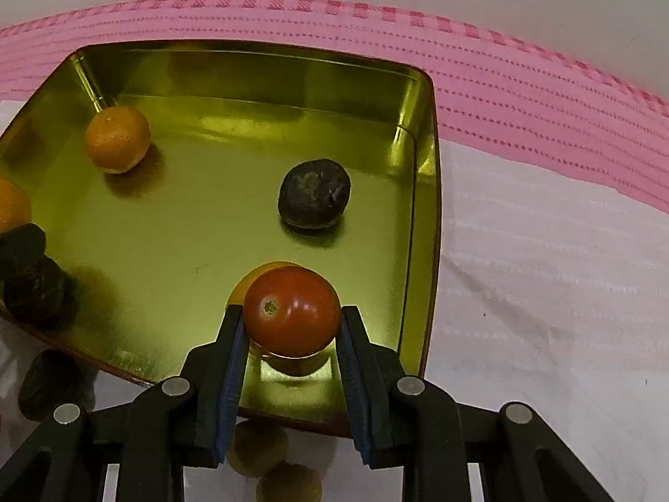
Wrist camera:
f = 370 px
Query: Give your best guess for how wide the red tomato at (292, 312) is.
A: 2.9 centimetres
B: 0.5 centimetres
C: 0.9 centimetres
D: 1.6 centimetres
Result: A
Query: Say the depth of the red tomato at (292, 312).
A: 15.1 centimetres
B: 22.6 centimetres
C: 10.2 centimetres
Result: C
